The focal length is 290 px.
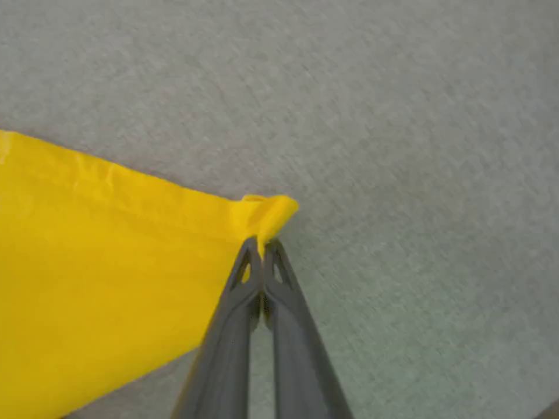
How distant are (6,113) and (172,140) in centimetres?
9.9

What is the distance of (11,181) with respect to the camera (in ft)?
0.41

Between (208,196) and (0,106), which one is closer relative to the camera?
(208,196)

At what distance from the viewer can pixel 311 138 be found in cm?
13.3

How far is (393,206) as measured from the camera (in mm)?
127

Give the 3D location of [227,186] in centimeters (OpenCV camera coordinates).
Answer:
(-2.4, -1.0, 13.1)

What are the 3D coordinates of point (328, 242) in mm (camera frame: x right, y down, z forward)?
(21, 14, 127)

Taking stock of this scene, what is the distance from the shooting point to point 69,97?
5.49 inches

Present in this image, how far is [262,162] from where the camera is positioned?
0.13m

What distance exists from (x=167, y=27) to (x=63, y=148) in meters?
0.08

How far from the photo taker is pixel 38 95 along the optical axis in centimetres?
14.2

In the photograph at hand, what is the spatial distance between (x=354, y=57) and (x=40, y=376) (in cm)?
20.0

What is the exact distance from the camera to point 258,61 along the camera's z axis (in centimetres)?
13.7

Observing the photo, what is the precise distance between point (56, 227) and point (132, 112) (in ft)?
0.21

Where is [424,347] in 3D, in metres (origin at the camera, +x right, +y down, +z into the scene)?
(0.058, 0.056, 0.119)

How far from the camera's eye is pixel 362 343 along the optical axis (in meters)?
0.12

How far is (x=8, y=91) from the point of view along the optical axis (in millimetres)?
145

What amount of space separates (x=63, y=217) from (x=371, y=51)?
0.16 metres

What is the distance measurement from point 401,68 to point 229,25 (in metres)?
0.09
